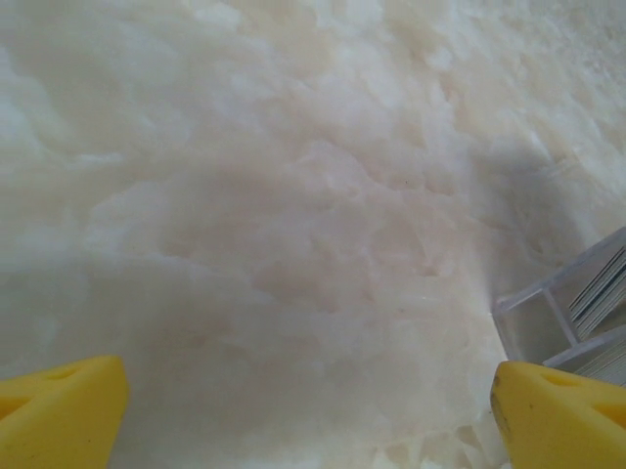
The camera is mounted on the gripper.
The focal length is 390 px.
Between the surface at <169, 116> and the surface at <597, 228>, which is nearer the lens?
The surface at <169, 116>
Which is more close to camera, the surface at <223, 36> or the surface at <275, 435>?
The surface at <275, 435>
Give me the depth of the surface at <403, 366>. (in cm) A rough figure will do.
Around 16 centimetres
Depth to the surface at <304, 211>, please. (in cm) A rough figure will do.
Around 16 centimetres
